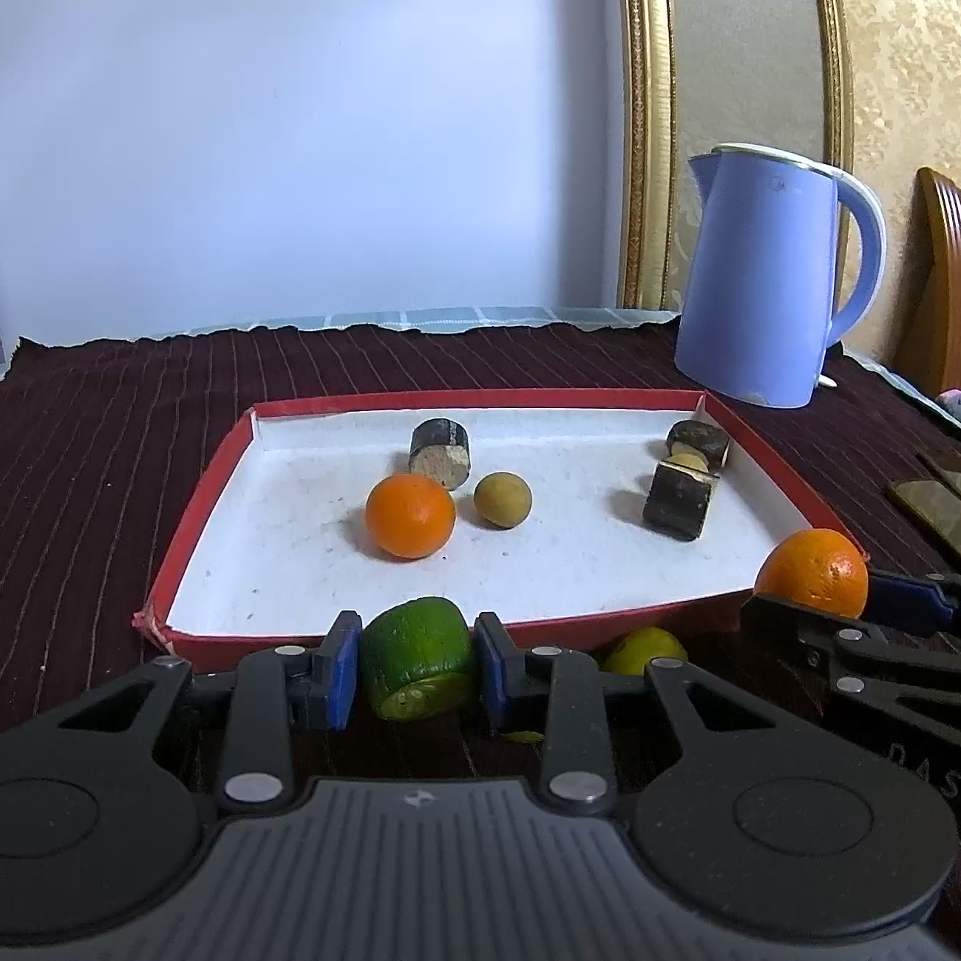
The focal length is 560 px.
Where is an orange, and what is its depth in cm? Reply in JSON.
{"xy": [408, 508], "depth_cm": 25.4}
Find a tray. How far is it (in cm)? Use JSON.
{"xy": [268, 552], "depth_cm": 27.3}
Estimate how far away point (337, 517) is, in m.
0.30
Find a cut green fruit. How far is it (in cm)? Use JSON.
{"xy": [416, 648], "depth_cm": 12.9}
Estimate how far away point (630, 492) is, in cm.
30.9
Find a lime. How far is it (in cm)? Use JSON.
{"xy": [642, 645], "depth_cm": 18.4}
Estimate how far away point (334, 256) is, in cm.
85.0
